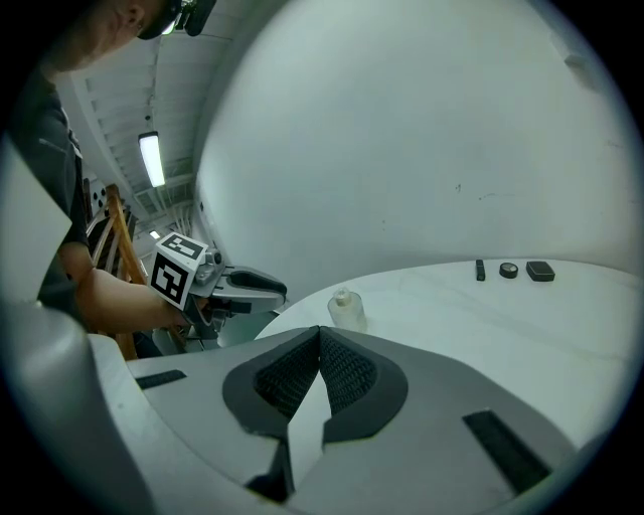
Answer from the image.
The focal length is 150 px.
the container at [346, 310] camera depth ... 27.1cm
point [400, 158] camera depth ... 37.4cm
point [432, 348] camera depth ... 19.9cm
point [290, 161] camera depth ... 63.2cm
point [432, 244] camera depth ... 42.0cm
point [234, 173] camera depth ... 100.2cm
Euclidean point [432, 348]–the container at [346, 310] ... 16.6cm
